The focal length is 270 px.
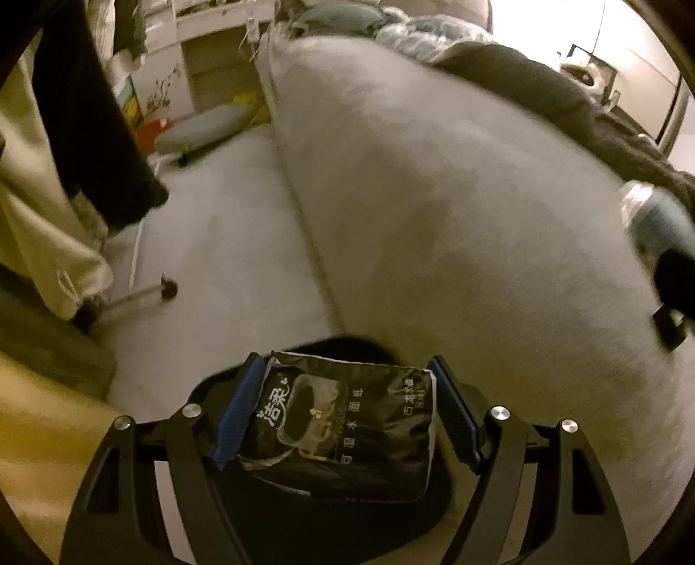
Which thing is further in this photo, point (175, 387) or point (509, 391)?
point (175, 387)

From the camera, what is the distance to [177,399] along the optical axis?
0.436m

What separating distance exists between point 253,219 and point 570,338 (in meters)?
0.728

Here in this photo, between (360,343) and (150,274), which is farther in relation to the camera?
(150,274)

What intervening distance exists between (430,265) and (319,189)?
300 mm

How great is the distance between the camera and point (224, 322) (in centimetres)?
53.3

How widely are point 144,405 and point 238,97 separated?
143.4 centimetres

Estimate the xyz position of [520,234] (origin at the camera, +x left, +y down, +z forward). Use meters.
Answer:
(-0.109, -0.033, 0.138)

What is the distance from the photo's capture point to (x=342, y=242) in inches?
14.24

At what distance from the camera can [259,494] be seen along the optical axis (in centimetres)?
16.6

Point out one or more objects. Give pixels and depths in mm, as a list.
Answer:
- black tissue pack (342, 424): 84 mm

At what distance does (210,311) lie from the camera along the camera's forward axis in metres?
0.544

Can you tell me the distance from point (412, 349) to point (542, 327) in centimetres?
11.7

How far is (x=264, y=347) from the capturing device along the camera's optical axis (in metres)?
0.509

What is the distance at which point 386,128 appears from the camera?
0.229 metres

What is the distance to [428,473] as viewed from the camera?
7.4 cm

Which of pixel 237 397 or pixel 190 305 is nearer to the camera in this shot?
pixel 237 397

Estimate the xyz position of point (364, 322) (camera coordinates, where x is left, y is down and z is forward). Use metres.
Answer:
(-0.024, 0.044, 0.328)
